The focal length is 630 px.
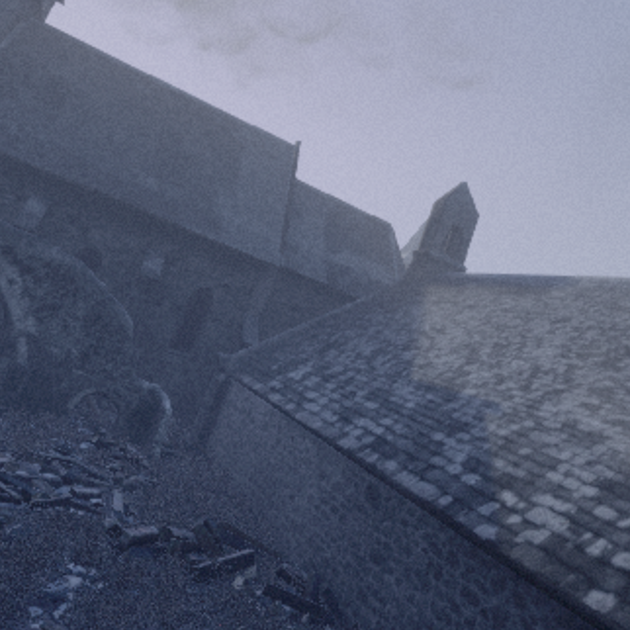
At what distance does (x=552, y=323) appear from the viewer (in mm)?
15441

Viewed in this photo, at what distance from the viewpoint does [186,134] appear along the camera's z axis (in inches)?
1054

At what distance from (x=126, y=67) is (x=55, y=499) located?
791 inches

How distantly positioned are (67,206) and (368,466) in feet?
52.4

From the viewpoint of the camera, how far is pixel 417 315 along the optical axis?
67.0 ft

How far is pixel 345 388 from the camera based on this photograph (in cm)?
1669

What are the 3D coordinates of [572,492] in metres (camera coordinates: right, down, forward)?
(3.68, 2.45, 9.05)

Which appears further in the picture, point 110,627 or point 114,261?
point 114,261

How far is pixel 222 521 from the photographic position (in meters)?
13.8

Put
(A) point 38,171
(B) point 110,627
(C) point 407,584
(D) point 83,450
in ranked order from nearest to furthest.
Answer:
(B) point 110,627 < (C) point 407,584 < (D) point 83,450 < (A) point 38,171

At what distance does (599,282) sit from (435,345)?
503cm

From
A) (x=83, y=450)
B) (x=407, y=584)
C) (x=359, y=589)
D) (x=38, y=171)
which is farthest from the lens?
(x=38, y=171)

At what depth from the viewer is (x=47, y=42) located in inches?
1002

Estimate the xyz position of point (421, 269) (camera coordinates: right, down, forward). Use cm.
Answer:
(436, -195, 2488)

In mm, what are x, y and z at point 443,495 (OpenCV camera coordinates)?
(2073, 2768, 10276)

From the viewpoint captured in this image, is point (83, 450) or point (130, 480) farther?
point (83, 450)

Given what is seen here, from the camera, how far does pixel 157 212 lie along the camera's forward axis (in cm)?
2373

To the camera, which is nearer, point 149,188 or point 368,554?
point 368,554

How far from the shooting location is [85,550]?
11444 mm

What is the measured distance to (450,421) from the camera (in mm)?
12559

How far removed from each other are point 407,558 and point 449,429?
8.50ft

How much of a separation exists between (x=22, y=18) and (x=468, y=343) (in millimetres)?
22502

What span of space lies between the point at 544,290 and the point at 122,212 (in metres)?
15.3
